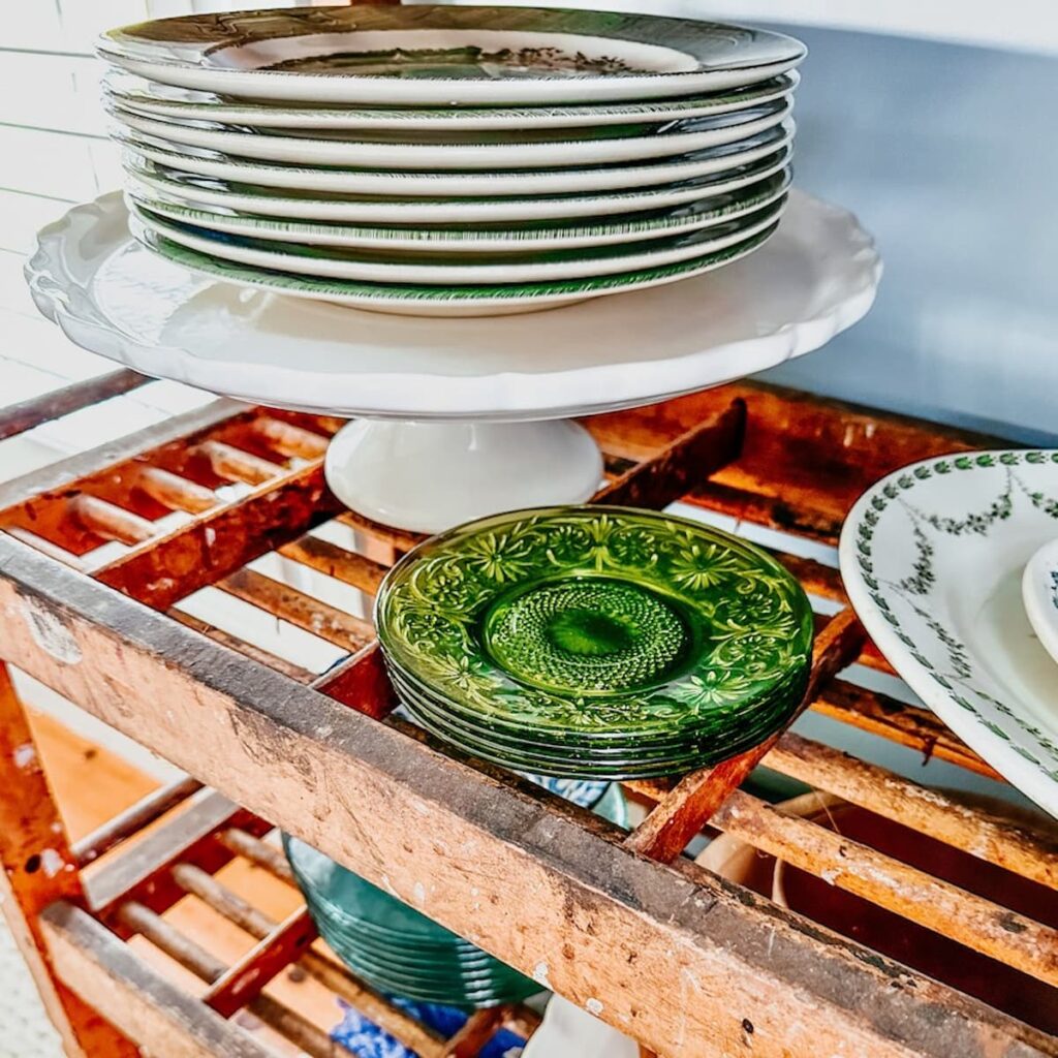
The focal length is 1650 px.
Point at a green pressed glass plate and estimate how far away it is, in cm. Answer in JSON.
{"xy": [598, 624], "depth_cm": 61.3}
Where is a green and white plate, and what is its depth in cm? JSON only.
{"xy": [431, 118], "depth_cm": 56.9}
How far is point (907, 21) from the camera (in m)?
0.78
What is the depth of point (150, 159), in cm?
63.7
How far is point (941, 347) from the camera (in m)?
0.83
